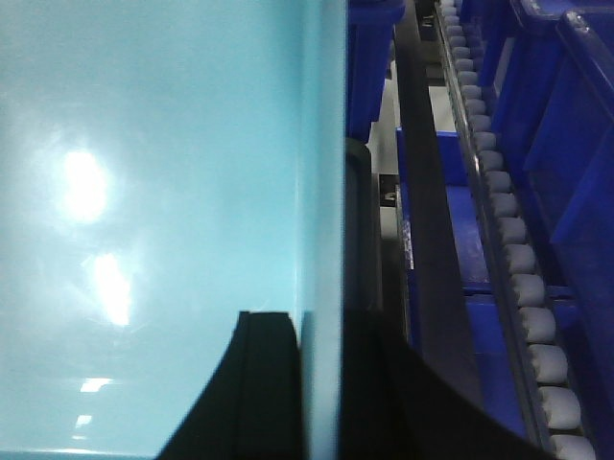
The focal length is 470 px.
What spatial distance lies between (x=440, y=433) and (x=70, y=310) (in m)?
0.161

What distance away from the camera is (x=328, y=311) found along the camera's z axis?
8.6 cm

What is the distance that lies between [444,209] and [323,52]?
0.422m

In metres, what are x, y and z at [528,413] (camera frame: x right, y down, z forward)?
(0.170, 0.154, 0.368)

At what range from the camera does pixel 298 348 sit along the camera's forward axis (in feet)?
0.321

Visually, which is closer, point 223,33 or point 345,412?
point 345,412

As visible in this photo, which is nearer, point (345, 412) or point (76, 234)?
point (345, 412)

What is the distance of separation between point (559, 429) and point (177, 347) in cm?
28.0

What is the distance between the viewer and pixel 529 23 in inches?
17.30

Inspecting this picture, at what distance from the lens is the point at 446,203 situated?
50.5 centimetres

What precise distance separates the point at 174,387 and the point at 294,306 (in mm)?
57

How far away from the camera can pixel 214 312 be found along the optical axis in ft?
0.613

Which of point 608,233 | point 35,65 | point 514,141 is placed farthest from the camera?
point 514,141

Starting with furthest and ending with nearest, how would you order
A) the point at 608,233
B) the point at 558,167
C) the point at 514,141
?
the point at 514,141 > the point at 558,167 > the point at 608,233

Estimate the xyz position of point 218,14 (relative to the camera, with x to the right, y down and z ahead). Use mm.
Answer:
(-34, -76, 182)

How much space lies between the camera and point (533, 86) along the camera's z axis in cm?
48.8

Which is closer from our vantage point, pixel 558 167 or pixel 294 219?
pixel 294 219

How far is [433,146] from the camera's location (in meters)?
0.562

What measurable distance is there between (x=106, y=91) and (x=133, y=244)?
60mm

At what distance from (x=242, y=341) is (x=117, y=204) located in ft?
0.363

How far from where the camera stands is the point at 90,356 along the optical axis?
0.608 ft

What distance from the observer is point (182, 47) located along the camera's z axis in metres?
0.183

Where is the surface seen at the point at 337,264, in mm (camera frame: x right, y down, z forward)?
(6, 10, 90)
